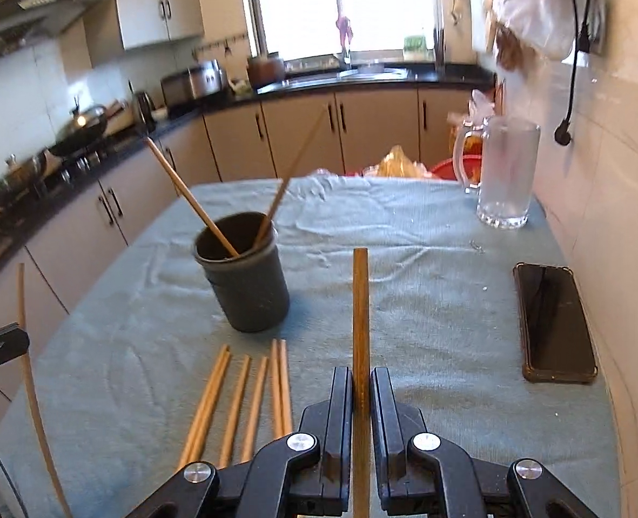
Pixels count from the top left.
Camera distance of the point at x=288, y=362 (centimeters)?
Somewhere near 30.2 centimeters.
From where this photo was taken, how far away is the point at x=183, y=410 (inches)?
About 10.7 inches.
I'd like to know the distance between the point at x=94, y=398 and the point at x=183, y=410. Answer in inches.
Close to 5.2 inches.
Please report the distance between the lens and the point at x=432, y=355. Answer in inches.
The point at x=432, y=355 sits about 11.1 inches away.
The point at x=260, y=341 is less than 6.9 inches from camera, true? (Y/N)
N
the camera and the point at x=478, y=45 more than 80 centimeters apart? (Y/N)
Y
